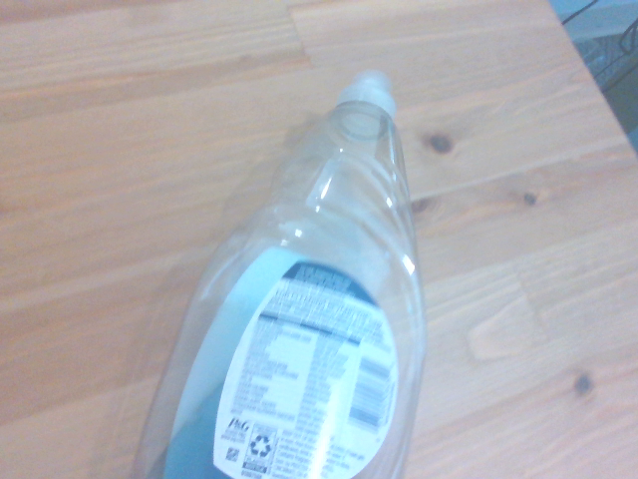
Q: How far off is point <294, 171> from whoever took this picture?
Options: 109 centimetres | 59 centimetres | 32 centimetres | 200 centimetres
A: 32 centimetres
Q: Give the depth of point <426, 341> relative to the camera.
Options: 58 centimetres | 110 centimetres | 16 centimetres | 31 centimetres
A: 31 centimetres
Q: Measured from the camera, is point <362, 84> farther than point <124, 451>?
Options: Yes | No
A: Yes
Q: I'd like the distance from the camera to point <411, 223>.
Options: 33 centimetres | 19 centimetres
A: 33 centimetres
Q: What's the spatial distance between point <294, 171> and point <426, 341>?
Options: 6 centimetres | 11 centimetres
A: 11 centimetres
